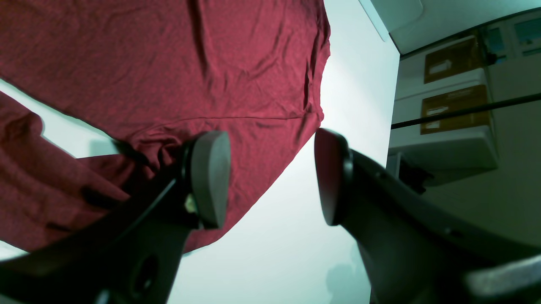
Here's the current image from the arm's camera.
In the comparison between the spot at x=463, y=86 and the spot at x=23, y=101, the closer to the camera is the spot at x=23, y=101.
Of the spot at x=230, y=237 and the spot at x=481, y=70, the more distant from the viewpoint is the spot at x=481, y=70.
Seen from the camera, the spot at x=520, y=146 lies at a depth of 1.35 m.
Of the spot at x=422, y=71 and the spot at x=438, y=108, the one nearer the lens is the spot at x=438, y=108.
